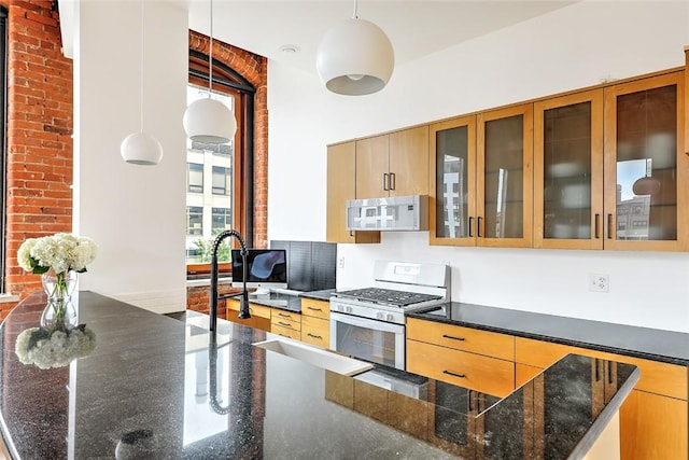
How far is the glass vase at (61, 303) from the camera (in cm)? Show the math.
Opposite edges: (50, 271), (49, 328)
Actual span ≈ 28.0 cm
Span in the image = sqrt((50 - 49)^2 + (328 - 271)^2) = 57 px
Focal length ≈ 430 px
Distance from the camera = focal length * actual span / span in the image = 430 * 28.0 / 57 = 211.2 cm
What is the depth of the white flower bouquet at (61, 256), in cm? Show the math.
Opposite edges: (17, 253), (97, 253)
Actual span ≈ 39.4 cm
Span in the image = 97 - 17 = 80 px
Distance from the camera = focal length * actual span / span in the image = 430 * 39.4 / 80 = 211.8 cm
